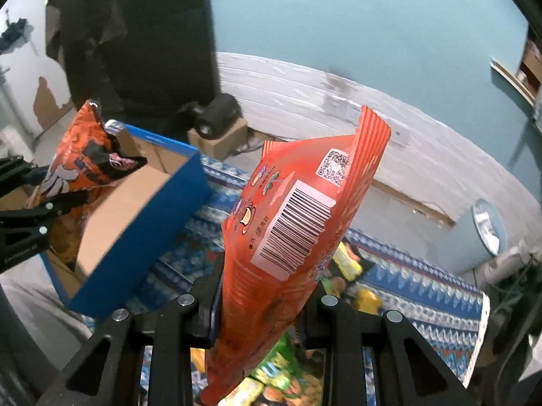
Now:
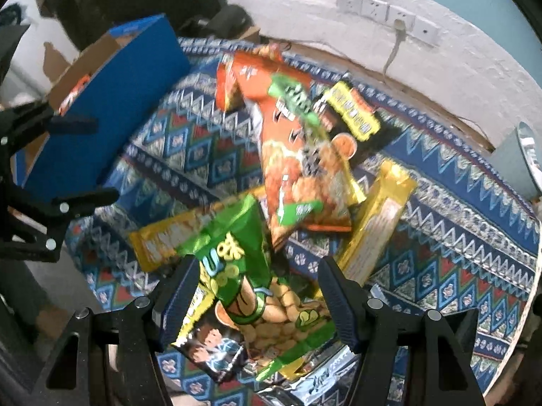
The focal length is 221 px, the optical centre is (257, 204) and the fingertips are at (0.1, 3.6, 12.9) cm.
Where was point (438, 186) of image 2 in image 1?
[397, 297]
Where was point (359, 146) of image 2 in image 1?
[347, 283]
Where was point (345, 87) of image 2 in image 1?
[342, 245]
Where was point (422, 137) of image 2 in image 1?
[389, 266]
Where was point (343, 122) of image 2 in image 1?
[338, 269]
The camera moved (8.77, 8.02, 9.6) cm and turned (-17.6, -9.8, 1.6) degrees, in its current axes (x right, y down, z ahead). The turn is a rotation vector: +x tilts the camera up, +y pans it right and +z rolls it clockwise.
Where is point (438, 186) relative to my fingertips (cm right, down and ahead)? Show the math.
In image 1: (397, 297)
Lens distortion: too large to triangulate
Depth by eye ≈ 18.3 cm
Right of the camera ≈ 20.0 cm
Down from the camera ≈ -2.0 cm
From the fingertips = (right, down, depth) - fingertips = (20.0, -2.0, 18.3) - (0.1, 3.6, 12.9) = (19.9, -5.6, 5.4) cm
Would closing now pinch that exact spot? no
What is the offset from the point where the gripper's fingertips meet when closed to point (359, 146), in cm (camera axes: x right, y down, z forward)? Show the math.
In image 1: (347, 283)
Lens distortion: too large to triangulate
Depth by eye ≈ 21.7 cm
Right of the camera ≈ 11.1 cm
Down from the camera ≈ -6.4 cm
From the fingertips = (right, down, depth) - fingertips = (11.1, -6.4, 21.7) - (0.1, 3.6, 12.9) = (11.0, -10.0, 8.8) cm
Would closing now pinch that exact spot? no
